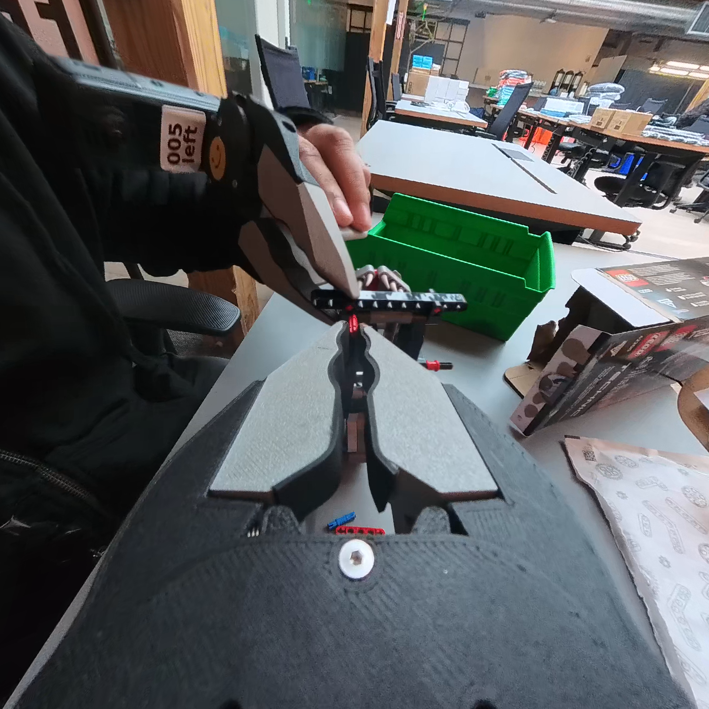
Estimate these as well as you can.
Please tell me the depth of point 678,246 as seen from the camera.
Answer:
303.8 cm
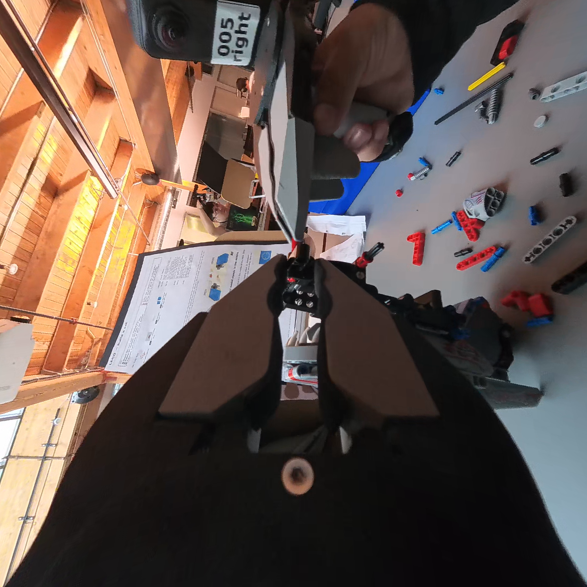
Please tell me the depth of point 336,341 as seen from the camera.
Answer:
8.4 cm
